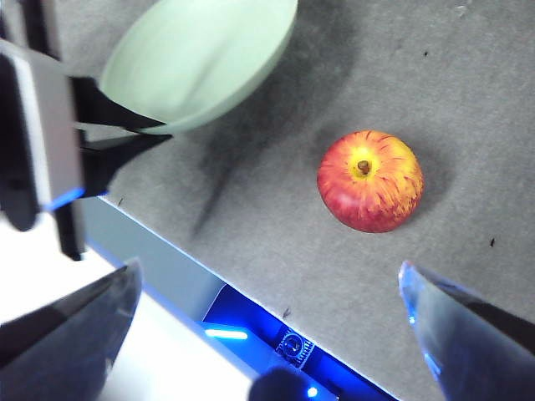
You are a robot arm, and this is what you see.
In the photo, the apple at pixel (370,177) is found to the right of the gripper.
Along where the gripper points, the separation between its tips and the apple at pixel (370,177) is 12 centimeters.
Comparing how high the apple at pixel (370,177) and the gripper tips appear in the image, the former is higher.
